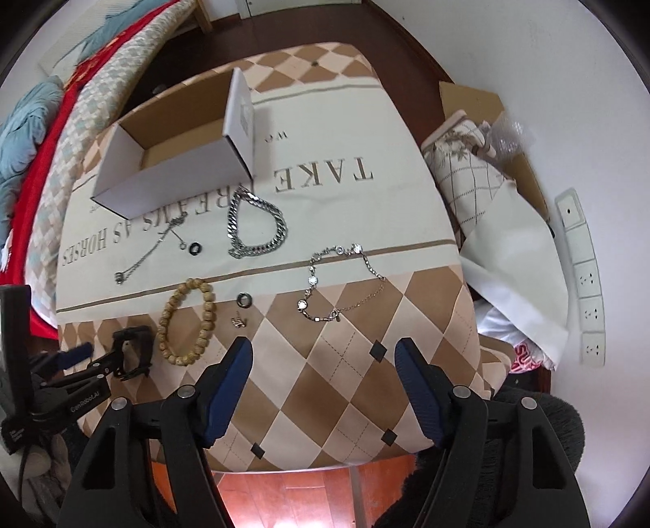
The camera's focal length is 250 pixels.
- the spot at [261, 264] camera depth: 9 inches
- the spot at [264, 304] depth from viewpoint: 8 inches
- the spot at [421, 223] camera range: 9 inches
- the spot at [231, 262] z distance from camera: 9 inches
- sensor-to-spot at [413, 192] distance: 9 inches
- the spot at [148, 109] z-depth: 8 inches
